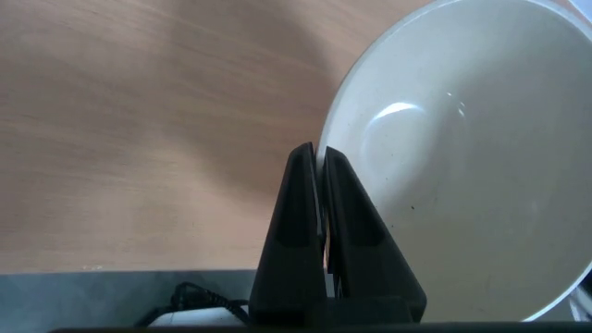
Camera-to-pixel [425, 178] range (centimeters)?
18.5 cm
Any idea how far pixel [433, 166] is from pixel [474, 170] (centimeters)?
2.4 cm
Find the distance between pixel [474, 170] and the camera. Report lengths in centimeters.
18.2 cm
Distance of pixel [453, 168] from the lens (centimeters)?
18.4 cm
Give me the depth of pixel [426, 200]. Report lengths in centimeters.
18.4 cm
